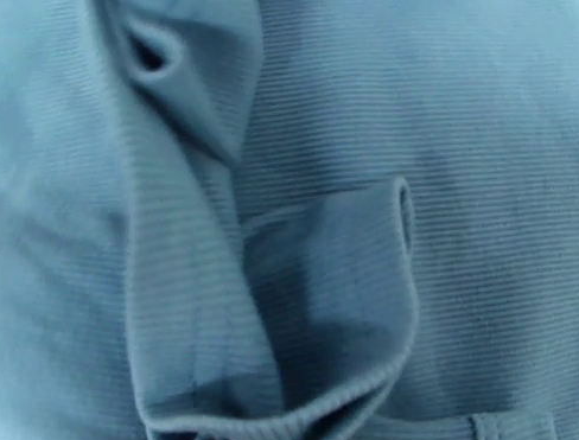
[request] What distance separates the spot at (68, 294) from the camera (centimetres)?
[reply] 9.8 cm
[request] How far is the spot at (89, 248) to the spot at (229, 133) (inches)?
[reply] 1.6 in
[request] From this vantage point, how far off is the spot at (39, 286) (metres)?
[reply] 0.098 m
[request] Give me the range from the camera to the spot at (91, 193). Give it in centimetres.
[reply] 10.1 cm
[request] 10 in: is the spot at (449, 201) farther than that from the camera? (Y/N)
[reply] N
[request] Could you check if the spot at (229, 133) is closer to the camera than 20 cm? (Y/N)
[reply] Y
